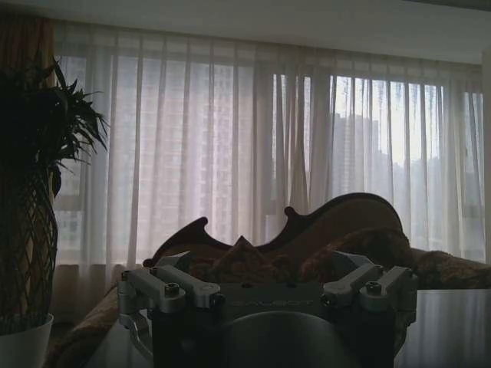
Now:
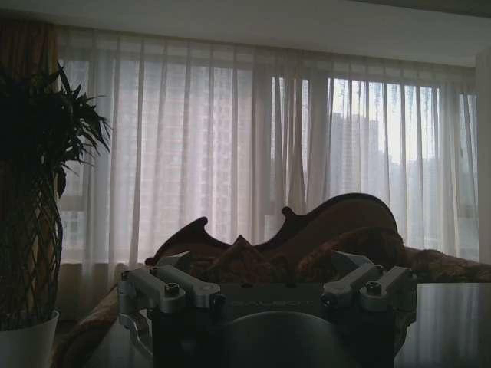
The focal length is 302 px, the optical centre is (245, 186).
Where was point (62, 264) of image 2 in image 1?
[58, 265]
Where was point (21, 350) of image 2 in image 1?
[13, 356]
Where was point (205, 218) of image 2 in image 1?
[205, 218]
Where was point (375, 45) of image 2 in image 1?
[379, 41]
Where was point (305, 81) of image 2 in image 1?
[307, 79]
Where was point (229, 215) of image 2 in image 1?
[230, 215]
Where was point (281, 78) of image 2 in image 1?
[283, 75]
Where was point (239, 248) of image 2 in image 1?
[240, 249]
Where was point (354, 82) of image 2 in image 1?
[357, 80]
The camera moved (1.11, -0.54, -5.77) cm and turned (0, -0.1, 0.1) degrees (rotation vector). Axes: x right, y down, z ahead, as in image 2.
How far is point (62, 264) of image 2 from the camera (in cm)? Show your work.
In image 1: (58, 265)
Lens distortion: small
Without the rotation = (58, 265) rotated by (0, 0.1, -0.1) degrees = (59, 265)
Shift in x = 59 - 62 = -3 px, too small to triangulate
Estimated depth ≈ 233.5 cm
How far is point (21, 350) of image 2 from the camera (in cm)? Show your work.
In image 1: (13, 356)
Lens distortion: small
Without the rotation = (13, 356) rotated by (0, 0.1, -0.1) degrees = (14, 356)
Shift in x = 14 - 21 = -7 px, too small to triangulate
Estimated depth ≈ 149.5 cm
